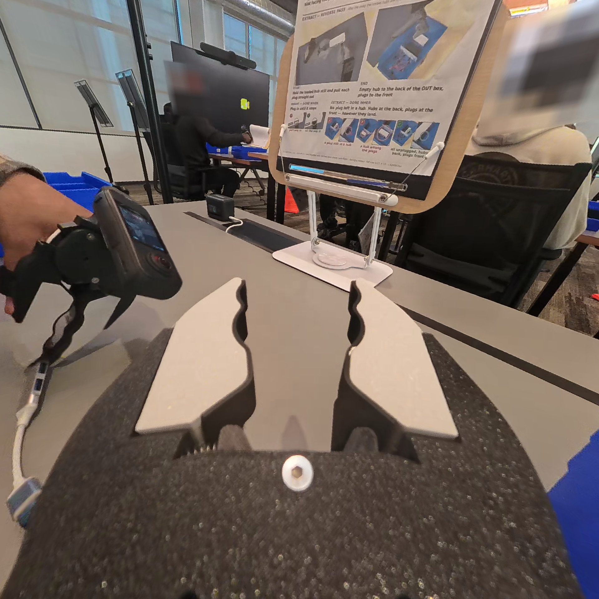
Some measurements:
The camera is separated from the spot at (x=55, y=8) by 323.1 cm.
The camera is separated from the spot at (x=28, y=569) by 4.0 cm.
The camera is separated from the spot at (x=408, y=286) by 48.6 cm.
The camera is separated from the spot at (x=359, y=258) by 56.7 cm.
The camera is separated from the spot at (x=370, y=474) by 4.9 cm.
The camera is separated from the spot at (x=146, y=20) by 386.1 cm.
